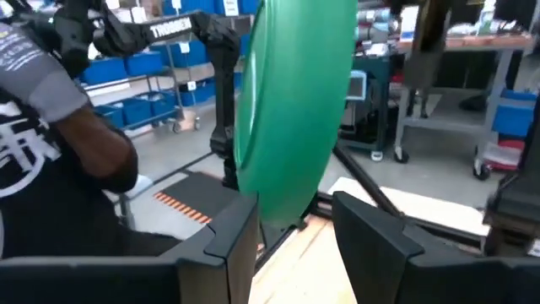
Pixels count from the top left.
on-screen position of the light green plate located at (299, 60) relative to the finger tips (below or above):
above
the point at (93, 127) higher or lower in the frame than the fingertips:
higher
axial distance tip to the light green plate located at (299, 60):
0.7 centimeters
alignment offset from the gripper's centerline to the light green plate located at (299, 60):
left by 0.1 centimeters, then up by 5.3 centimeters
